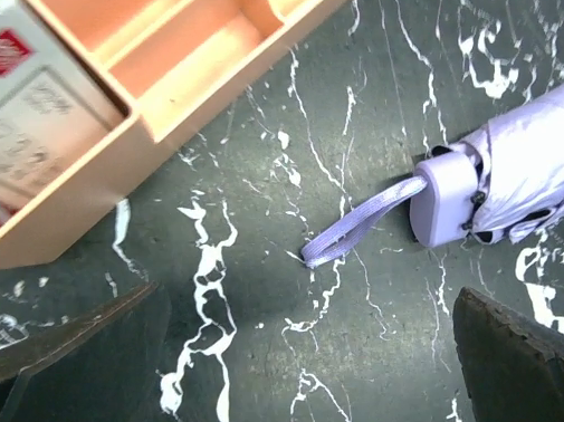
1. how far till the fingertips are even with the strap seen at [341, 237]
Approximately 7.6 cm.
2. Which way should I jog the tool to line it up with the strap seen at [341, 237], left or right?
Right.
